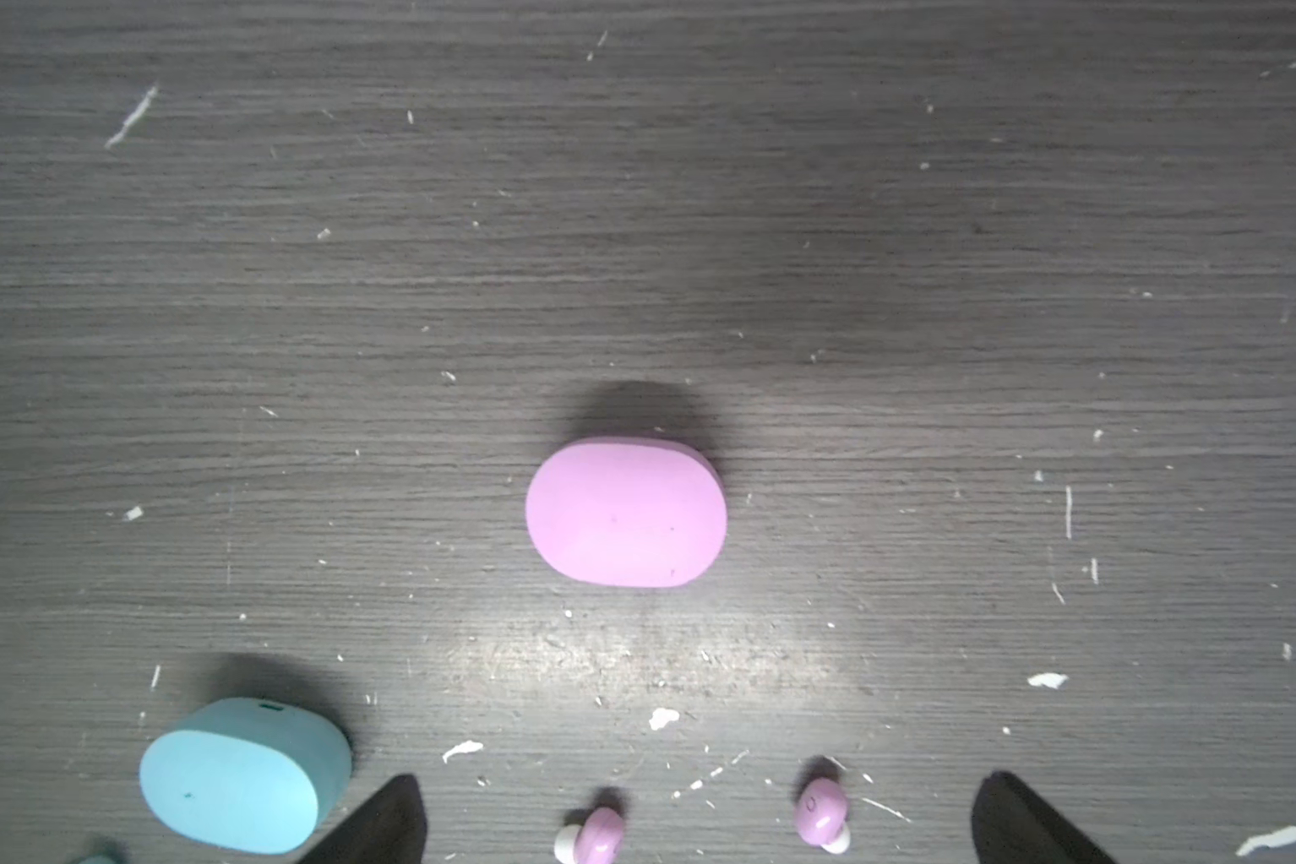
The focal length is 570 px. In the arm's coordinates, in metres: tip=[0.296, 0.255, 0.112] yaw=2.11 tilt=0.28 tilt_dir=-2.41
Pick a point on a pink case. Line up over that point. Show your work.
Pink case: pixel (627, 512)
Going straight down, the gripper lands at: (733, 580)
Gap right in the image ≈ -0.029 m
Gap up in the image ≈ 0.029 m
Image right, in the arm's axes = (cos(yaw), sin(yaw)) = (cos(2.11), sin(2.11)) = (-0.513, 0.858)
Image up, in the arm's axes = (-sin(yaw), cos(yaw)) = (-0.858, -0.513)
Move = gap right * image right + gap up * image up = -0.029 * (-0.513, 0.858) + 0.029 * (-0.858, -0.513) = (-0.010, -0.040) m
New position = tip + move = (0.296, 0.255) + (-0.010, -0.040) = (0.286, 0.215) m
Distance to move = sqrt((-0.010)^2 + (-0.040)^2) = 0.041 m
Lined up before the move (within 0.02 m)? 0.041 >= 0.02, so no
